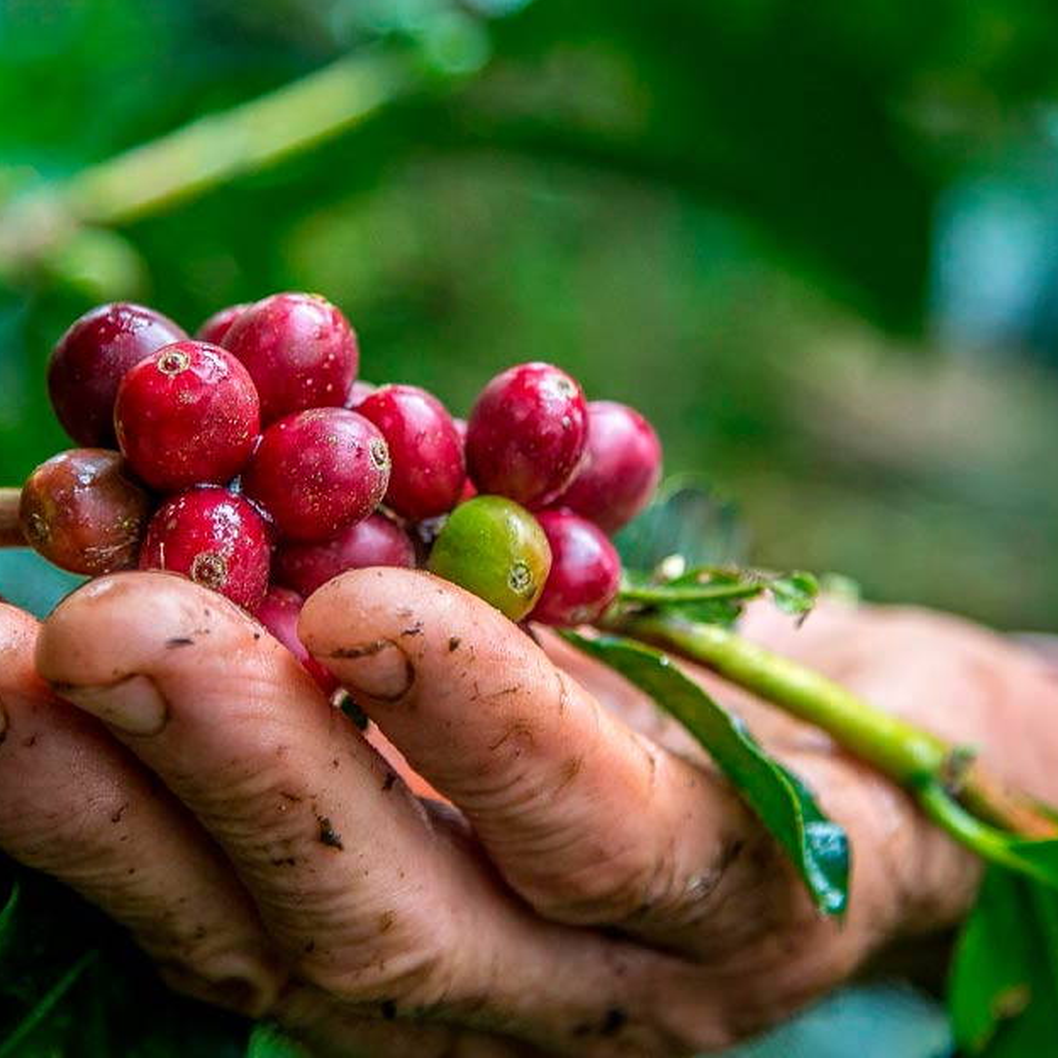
[INFO] measured depth of the cluster of coffee cherries located at 326,463: 17.8cm
[INFO] distance from camera to the dark red coffee cherry located at 185,417: 17.6cm
[INFO] distance camera to the green stem located at 848,723: 22.7cm
[INFO] distance camera to the spot at 133,875: 18.5cm
[INFO] the spot at 368,604 z-depth: 17.0cm
